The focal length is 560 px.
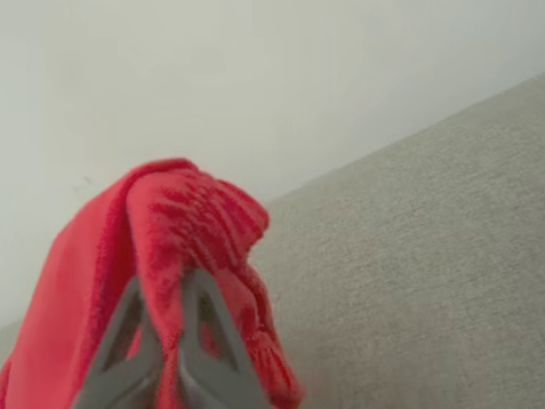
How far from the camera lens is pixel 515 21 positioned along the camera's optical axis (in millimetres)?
458

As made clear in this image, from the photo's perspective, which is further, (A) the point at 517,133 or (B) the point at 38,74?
(B) the point at 38,74

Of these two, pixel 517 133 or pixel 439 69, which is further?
pixel 439 69

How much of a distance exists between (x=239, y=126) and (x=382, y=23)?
0.137 meters

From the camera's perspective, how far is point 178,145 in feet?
1.679

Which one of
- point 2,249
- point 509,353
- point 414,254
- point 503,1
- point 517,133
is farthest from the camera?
point 2,249

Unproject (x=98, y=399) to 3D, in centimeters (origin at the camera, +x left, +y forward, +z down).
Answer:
(2.4, 7.3, 2.7)

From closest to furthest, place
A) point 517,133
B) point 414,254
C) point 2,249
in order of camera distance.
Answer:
point 414,254, point 517,133, point 2,249

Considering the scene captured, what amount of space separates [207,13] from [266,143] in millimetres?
118

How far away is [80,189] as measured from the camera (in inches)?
21.04

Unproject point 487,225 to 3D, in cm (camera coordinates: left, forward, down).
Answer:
(-9.2, 26.0, 1.0)

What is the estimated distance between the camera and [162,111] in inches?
19.53

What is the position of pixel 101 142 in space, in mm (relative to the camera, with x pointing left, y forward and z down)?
(159, 511, -58)

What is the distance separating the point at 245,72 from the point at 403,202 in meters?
0.224

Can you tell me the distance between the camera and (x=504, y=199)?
26.9cm

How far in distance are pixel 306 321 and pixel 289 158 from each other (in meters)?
0.268

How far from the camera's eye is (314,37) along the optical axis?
0.466 metres

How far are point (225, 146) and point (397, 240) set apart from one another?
260 mm

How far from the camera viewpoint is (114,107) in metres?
0.496

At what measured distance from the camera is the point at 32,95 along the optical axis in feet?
1.611

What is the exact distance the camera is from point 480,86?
48.2 centimetres

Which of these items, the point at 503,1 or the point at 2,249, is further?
the point at 2,249

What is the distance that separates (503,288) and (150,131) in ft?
1.170
